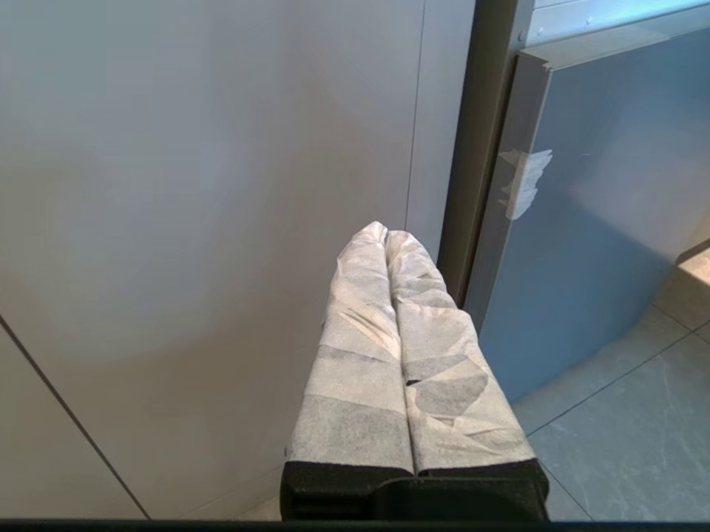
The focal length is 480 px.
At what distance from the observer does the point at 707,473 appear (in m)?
1.001

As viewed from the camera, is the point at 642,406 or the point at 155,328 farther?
the point at 642,406

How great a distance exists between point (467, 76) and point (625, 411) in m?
0.898

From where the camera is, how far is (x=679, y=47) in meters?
0.601

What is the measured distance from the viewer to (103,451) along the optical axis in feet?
1.803

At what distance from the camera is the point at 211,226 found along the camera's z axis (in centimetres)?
46.5

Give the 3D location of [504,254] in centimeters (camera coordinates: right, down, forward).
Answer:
(20.6, -1.6, 67.3)

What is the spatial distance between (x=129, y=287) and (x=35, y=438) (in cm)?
19.5

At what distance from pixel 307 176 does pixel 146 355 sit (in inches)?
10.08

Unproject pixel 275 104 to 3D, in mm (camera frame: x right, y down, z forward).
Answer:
(-73, -146, 436)

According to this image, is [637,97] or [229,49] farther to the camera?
[637,97]

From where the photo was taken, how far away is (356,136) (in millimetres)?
516

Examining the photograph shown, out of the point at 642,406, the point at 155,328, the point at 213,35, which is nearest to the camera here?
the point at 213,35

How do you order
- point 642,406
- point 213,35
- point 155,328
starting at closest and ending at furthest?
point 213,35 → point 155,328 → point 642,406

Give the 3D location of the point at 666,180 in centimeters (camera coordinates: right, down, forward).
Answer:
(51.7, -14.2, 80.6)

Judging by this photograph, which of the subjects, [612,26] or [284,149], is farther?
[612,26]

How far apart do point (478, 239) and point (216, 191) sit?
0.417 metres

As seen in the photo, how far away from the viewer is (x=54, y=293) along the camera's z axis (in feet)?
1.321

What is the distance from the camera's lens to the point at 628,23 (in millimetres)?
625

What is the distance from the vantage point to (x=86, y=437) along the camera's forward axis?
0.518m

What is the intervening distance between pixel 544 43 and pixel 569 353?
736mm

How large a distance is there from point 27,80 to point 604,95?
1.909 ft

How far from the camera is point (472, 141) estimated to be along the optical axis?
634 millimetres
